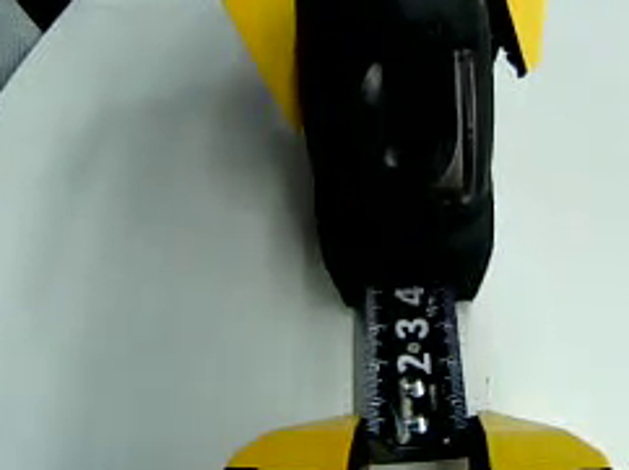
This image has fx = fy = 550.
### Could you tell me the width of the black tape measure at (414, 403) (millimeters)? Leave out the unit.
23

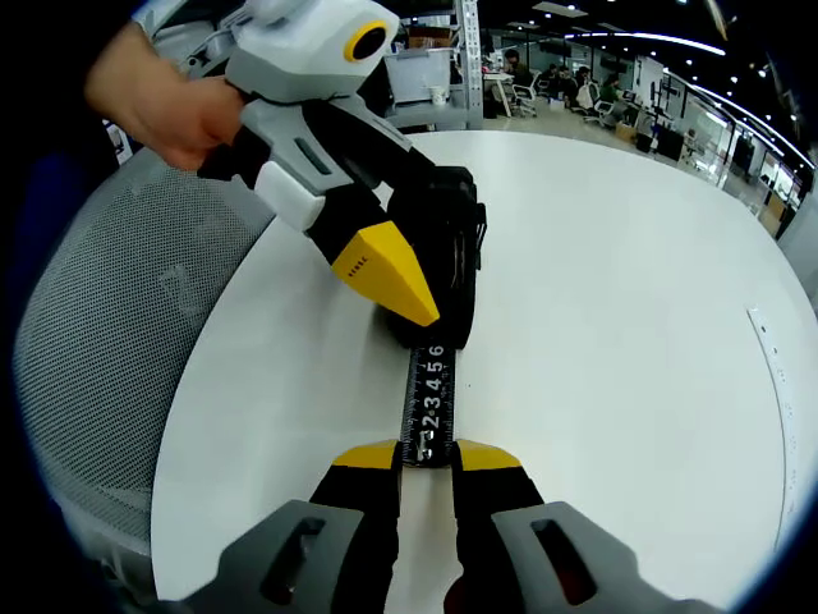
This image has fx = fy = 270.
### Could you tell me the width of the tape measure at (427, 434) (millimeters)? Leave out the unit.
23

